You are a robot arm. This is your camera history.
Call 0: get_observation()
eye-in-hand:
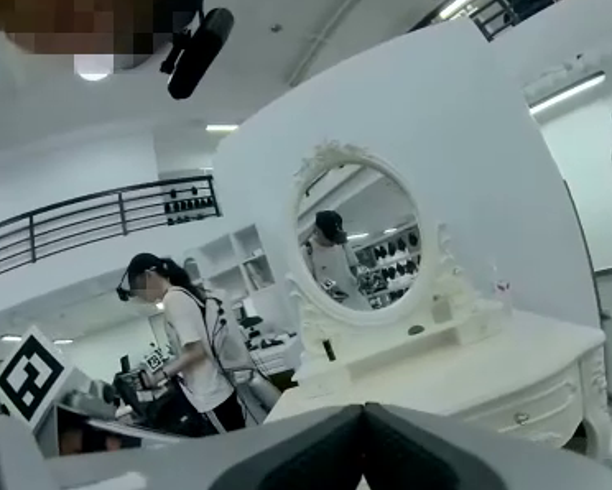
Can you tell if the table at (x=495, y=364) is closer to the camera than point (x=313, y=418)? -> nope
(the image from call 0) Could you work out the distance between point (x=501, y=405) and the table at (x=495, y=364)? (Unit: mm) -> 123 mm
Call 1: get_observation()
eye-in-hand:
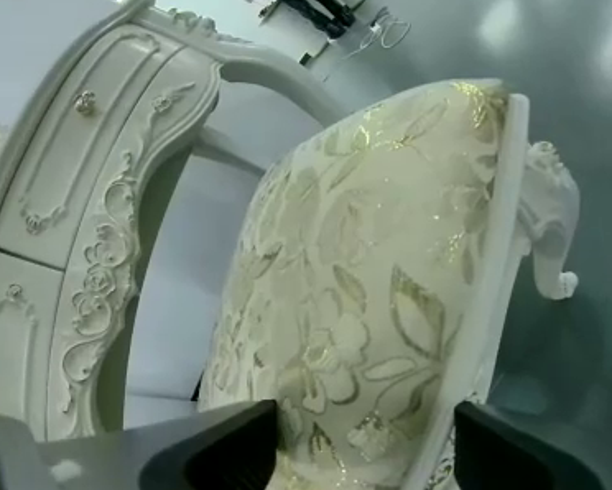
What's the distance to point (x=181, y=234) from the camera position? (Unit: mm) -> 1107 mm
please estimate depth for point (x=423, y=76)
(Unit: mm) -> 811 mm
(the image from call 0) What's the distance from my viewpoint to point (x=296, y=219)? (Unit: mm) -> 934 mm
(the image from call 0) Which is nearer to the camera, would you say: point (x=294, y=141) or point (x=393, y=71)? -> point (x=393, y=71)
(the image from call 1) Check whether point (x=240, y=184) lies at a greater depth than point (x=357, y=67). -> nope
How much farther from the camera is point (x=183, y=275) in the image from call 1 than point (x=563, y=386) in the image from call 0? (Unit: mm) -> 921 mm
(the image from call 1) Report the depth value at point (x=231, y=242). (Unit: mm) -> 1191 mm
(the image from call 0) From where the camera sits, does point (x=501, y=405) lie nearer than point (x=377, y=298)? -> yep
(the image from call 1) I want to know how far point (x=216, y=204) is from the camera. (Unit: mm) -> 1077 mm
